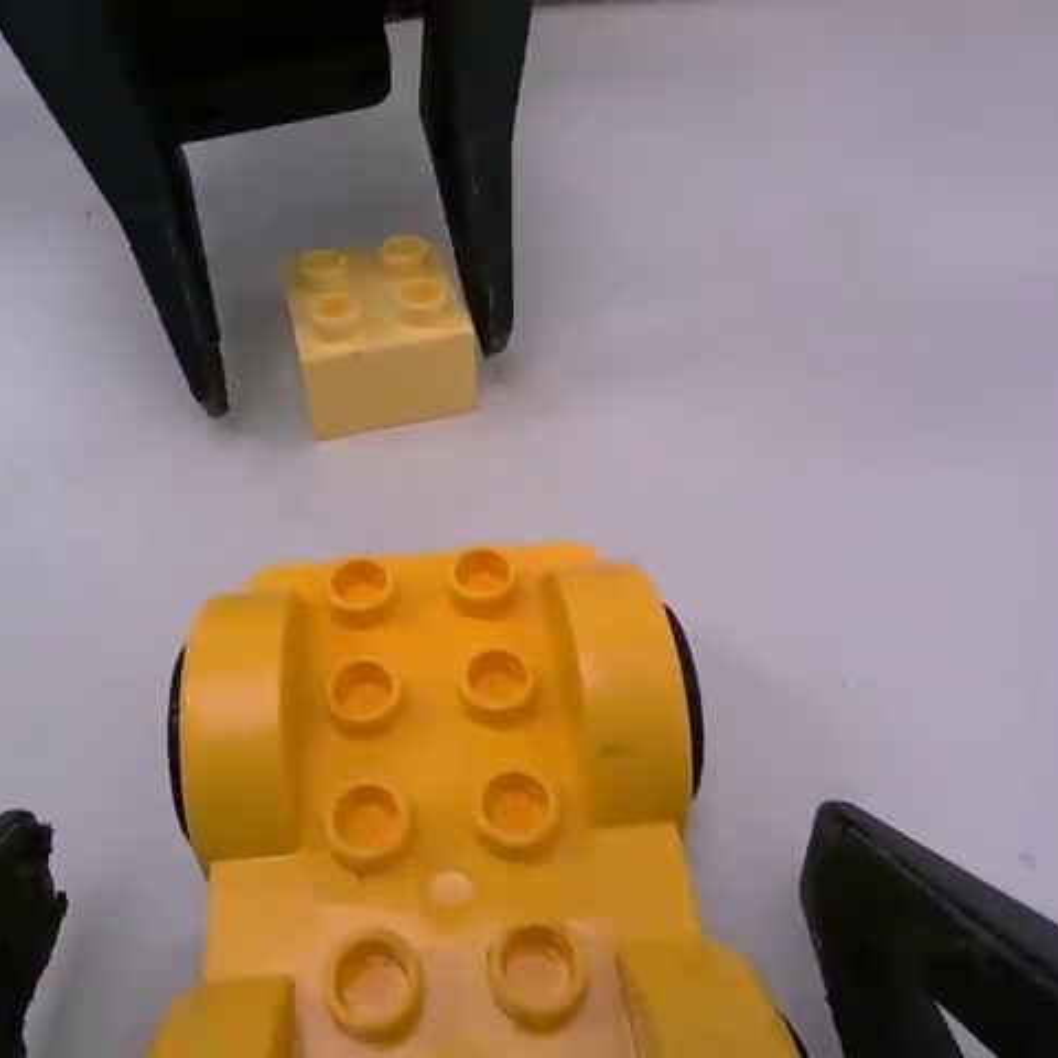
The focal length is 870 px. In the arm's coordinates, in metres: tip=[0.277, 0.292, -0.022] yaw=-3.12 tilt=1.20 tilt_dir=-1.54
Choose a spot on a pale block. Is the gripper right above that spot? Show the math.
Pale block: pixel (382, 340)
Where the gripper would land: (427, 856)
Offset right in the image ≈ -0.007 m
Offset up in the image ≈ 0.092 m
Image right, in the arm's axes = (cos(yaw), sin(yaw)) = (cos(-3.12), sin(-3.12)) = (-1.000, -0.022)
Image up, in the arm's axes = (-sin(yaw), cos(yaw)) = (0.022, -1.000)
Move = offset right * image right + offset up * image up = -0.007 * (-1.000, -0.022) + 0.092 * (0.022, -1.000) = (0.009, -0.092) m
New position = tip + move = (0.277, 0.292) + (0.009, -0.092) = (0.286, 0.200) m
Distance to move = sqrt(0.009^2 + (-0.092)^2) = 0.092 m
Lined up (within 0.02 m)? 0.092 >= 0.02, so no
